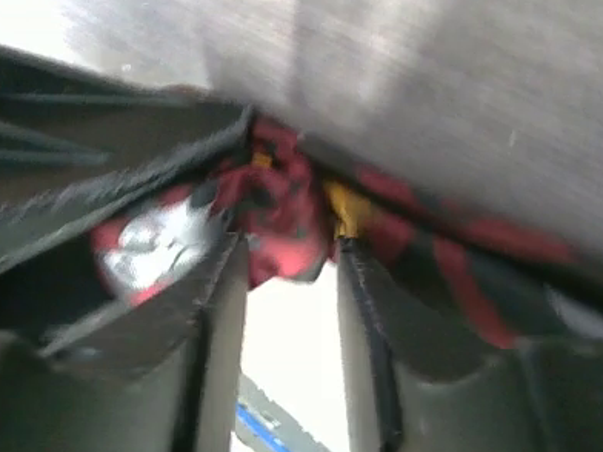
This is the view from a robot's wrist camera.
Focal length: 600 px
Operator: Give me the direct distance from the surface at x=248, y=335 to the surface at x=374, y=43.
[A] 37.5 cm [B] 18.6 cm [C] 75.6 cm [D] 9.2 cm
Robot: [B] 18.6 cm
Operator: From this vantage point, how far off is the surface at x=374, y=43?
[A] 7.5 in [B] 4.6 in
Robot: [B] 4.6 in
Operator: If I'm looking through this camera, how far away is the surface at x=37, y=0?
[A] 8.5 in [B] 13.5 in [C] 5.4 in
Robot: [A] 8.5 in
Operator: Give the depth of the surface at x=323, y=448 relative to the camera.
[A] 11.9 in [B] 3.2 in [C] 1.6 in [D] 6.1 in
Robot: [A] 11.9 in
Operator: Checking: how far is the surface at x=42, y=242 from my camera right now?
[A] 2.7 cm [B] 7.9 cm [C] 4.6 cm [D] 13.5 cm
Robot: [D] 13.5 cm
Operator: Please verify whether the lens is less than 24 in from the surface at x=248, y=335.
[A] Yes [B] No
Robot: [A] Yes
